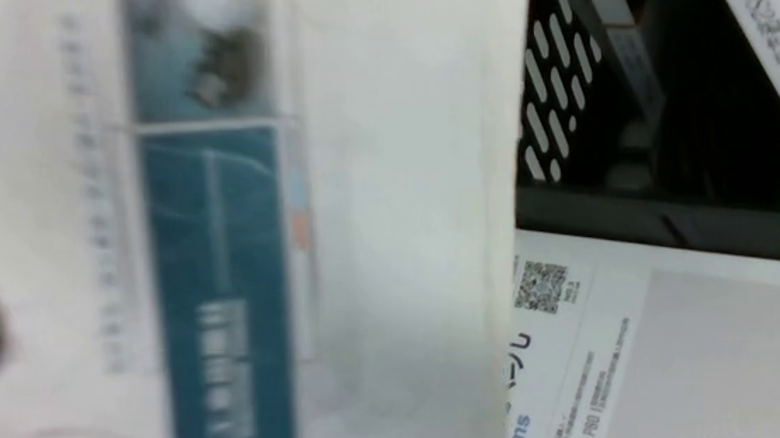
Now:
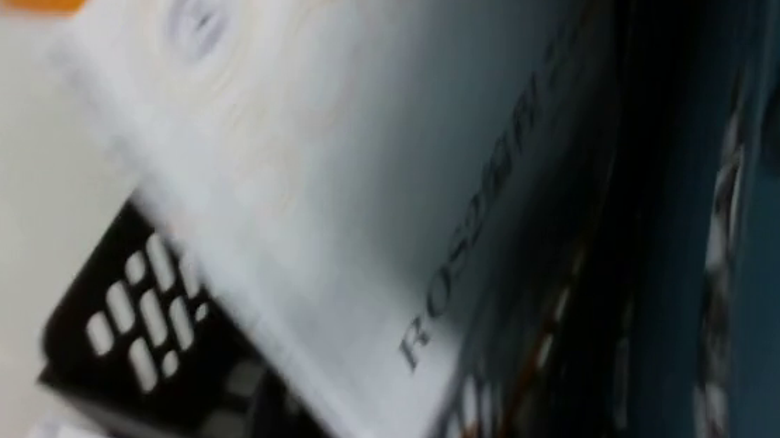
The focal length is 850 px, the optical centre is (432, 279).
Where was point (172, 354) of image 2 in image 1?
[556, 159]
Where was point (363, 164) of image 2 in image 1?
out of view
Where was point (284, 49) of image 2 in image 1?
out of view
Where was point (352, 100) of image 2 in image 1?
out of view
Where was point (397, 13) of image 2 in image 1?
out of view
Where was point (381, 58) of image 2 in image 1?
out of view
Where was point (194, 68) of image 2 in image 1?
out of view
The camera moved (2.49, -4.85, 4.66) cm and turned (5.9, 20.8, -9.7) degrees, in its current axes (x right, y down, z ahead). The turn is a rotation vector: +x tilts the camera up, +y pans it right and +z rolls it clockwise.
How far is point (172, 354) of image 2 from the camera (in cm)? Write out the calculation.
Same point in image 1: (556, 159)
Lens distortion: small
Without the rotation = (556, 159) rotated by (-5.9, -20.8, 9.7) degrees = (256, 243)
Parallax in y = 243 - 354 = -111 px
Pixels from centre = 243 - 279 = -36 px
Depth = (focal length × move down - pixels from centre × move ahead) / parallax = (850 × (-4.85) - (-36) × 4.66) / (-111) = (-4122.5 - (-167.76)) / (-111) = -3954.74 / (-111) = 35.6 cm
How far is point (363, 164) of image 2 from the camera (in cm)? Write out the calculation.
Same point in image 1: out of view, so can't triangulate
Depth by eye ≈ 18.1 cm
